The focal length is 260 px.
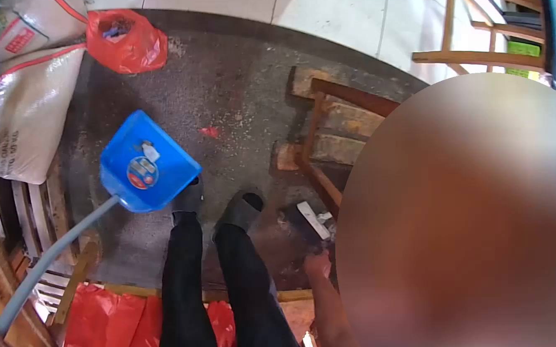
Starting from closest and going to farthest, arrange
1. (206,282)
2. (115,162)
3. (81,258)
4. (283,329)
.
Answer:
(283,329) → (115,162) → (81,258) → (206,282)

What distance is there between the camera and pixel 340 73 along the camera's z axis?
852 millimetres

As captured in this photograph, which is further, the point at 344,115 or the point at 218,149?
the point at 218,149

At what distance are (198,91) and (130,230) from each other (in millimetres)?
625

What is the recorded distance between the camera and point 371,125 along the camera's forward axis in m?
0.785

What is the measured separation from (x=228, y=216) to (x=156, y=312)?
0.465 m

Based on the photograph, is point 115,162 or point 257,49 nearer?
point 115,162

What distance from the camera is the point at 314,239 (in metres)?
1.108

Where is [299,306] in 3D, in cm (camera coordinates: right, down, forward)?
(10.4, 57.6, 100.8)

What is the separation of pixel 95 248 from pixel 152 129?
0.606m

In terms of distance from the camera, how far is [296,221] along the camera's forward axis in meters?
1.049

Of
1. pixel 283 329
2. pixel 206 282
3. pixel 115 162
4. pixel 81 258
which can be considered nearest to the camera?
pixel 283 329

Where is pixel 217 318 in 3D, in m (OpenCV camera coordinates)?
(-0.177, 0.444, 0.680)

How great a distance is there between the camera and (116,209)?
2.828 ft

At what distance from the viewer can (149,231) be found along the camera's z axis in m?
0.936

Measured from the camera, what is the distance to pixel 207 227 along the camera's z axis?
0.981m

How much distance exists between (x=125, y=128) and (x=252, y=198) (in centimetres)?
51.4

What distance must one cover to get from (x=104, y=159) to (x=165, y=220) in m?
0.415

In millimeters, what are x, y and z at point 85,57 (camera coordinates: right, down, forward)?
(-636, -409, 619)

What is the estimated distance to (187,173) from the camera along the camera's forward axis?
0.684 meters

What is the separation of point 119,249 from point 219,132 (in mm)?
683

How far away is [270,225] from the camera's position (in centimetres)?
102.2

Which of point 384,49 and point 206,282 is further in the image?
point 206,282
